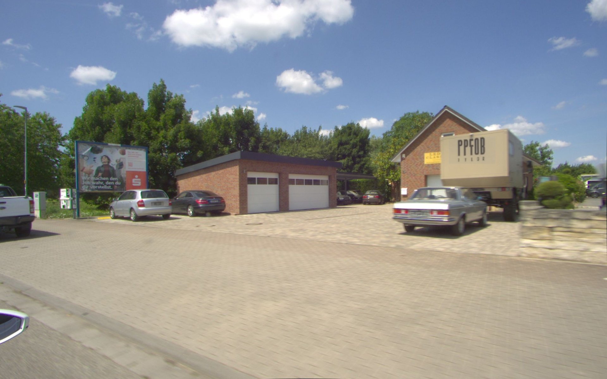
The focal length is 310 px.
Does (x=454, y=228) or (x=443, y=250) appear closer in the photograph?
(x=443, y=250)

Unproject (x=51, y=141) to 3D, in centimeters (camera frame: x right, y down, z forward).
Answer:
(-2316, -475, 2842)

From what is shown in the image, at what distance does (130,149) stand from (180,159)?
3.15m

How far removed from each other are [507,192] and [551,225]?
6760 millimetres

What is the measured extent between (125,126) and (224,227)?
51.1 feet

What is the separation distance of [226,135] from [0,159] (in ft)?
57.6

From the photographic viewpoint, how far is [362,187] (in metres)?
36.3

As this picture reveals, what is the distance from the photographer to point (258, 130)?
27860 mm

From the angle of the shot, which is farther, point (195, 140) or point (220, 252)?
point (195, 140)

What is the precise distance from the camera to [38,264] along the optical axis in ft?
21.8

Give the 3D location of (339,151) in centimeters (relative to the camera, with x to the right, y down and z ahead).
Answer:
(477, -566, 4193)

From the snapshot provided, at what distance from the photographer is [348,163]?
136 ft

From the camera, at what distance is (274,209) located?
1953cm

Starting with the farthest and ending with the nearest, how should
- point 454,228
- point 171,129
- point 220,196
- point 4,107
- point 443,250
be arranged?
1. point 4,107
2. point 171,129
3. point 220,196
4. point 454,228
5. point 443,250

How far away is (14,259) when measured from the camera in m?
7.19

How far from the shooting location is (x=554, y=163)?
6014 cm

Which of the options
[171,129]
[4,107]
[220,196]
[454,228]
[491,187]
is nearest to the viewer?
[454,228]

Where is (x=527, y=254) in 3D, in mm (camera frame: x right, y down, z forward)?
(4247, 1072, 5890)

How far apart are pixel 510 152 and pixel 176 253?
38.2ft

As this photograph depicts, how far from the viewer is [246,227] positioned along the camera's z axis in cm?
1171

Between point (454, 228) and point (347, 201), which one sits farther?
point (347, 201)

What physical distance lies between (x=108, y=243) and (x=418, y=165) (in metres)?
18.7

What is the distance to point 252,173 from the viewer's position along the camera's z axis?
18220mm
